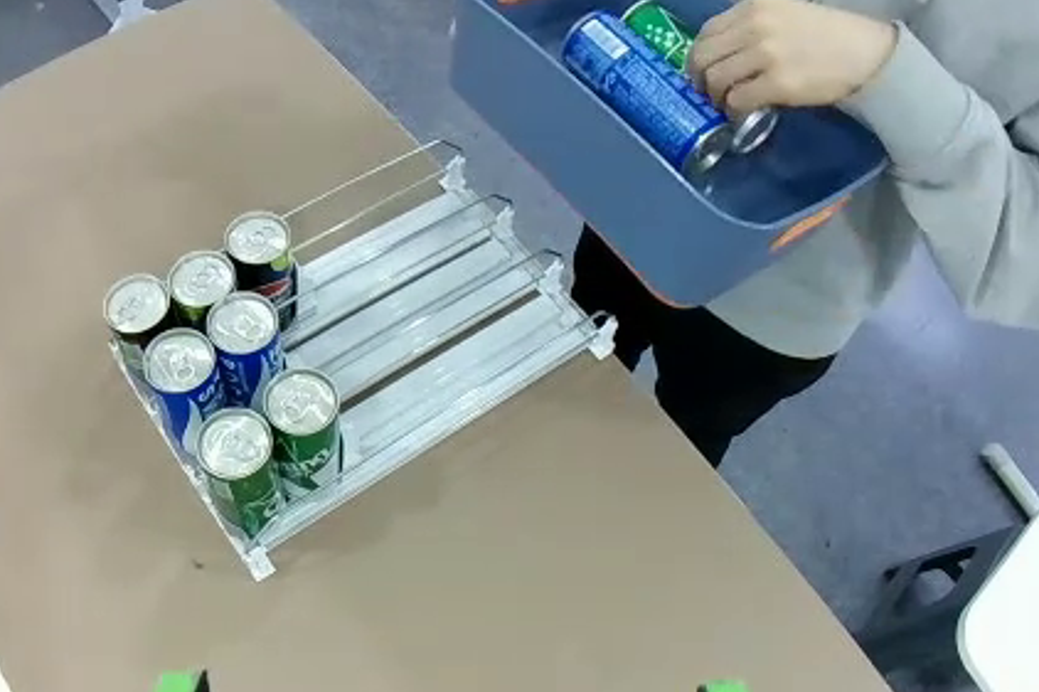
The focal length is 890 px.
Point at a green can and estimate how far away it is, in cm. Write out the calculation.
Location: (232, 442)
Opposite edges: (209, 484), (272, 461)
Apparent size = √((272 − 209)² + (484 − 461)²) = 67 px
Real size ≈ 4.5 cm
Distance = focal length × real size / apparent size = 890 × 4.5 / 67 = 59.8 cm
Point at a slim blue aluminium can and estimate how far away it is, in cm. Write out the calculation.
Location: (178, 360)
Opposite edges: (159, 397), (222, 384)
Apparent size = √((222 − 159)² + (397 − 384)²) = 64 px
Real size ≈ 4.5 cm
Distance = focal length × real size / apparent size = 890 × 4.5 / 64 = 62.6 cm
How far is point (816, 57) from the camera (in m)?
0.486
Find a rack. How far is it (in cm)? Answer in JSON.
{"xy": [429, 316], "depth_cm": 79.0}
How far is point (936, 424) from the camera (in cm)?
185.5
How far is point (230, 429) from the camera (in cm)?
58.2
